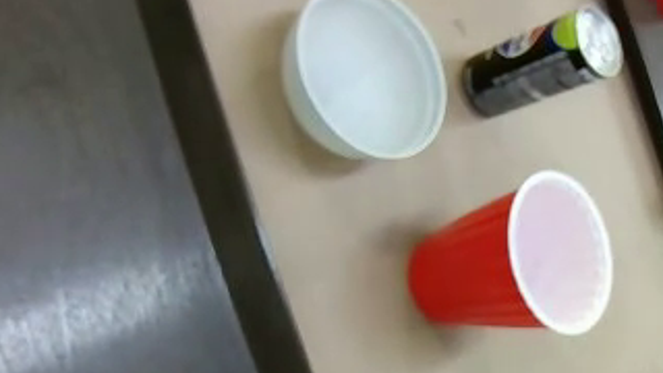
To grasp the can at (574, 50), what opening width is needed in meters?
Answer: roughly 0.048 meters
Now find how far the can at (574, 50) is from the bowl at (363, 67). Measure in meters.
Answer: About 0.140 meters apart.
